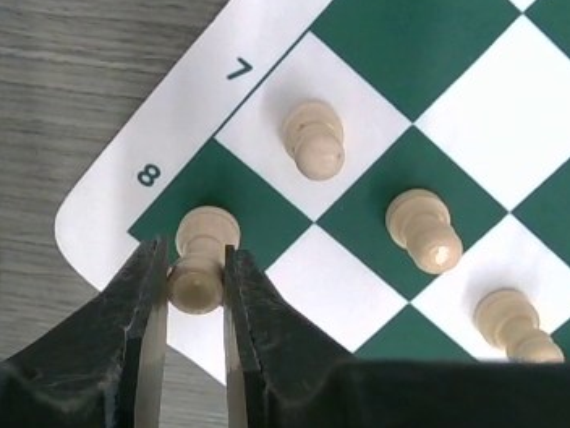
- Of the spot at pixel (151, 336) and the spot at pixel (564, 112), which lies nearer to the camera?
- The spot at pixel (151, 336).
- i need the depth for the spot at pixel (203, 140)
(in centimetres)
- Around 17 cm.
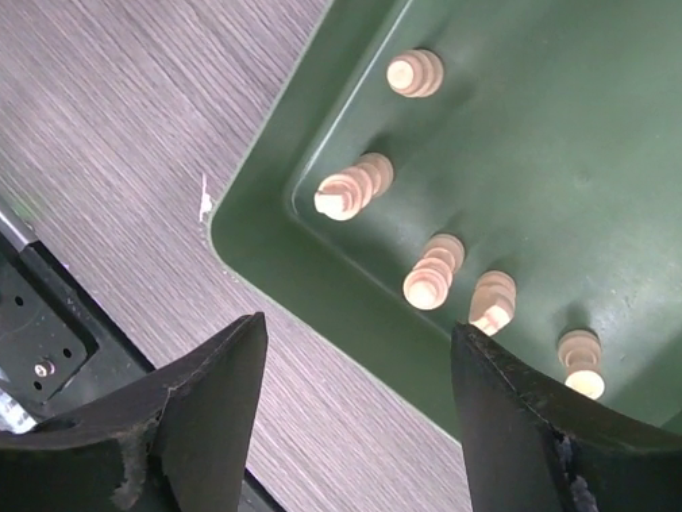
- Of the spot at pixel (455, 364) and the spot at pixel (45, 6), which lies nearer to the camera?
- The spot at pixel (455, 364).
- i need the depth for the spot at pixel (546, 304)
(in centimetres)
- Around 21 cm.
